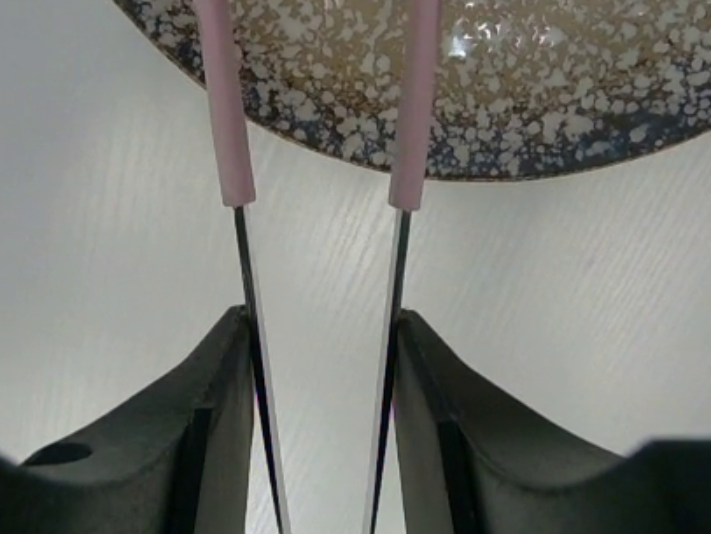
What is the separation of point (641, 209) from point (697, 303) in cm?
4.5

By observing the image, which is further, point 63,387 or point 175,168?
point 63,387

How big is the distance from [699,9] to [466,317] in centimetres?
12.8

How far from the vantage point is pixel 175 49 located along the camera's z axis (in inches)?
7.90

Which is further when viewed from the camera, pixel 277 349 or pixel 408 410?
pixel 277 349

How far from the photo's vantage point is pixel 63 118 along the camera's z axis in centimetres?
23.3

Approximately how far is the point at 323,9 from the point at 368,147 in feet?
0.15

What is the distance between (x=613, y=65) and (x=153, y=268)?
175 mm

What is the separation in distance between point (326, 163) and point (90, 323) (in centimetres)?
11.7

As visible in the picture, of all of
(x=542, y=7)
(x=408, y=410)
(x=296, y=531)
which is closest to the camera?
(x=408, y=410)

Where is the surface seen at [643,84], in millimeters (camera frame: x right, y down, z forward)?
(88, -56, 209)

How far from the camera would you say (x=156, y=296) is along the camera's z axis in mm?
264

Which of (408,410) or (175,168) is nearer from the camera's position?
(408,410)

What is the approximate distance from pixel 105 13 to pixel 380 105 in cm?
9.5

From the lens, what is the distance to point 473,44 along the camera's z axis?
8.27 inches

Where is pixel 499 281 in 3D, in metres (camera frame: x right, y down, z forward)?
(0.053, 0.005, 0.255)

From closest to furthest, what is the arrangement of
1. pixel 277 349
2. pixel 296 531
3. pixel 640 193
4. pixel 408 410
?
pixel 408 410, pixel 277 349, pixel 640 193, pixel 296 531

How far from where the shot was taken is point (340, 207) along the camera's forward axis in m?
0.24

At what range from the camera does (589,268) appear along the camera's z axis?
0.25 meters

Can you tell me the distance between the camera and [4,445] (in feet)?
1.00

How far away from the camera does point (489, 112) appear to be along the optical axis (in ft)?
0.71

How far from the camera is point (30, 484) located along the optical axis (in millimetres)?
33

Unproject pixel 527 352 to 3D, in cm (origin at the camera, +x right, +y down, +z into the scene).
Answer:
(6.6, 3.3, 26.8)
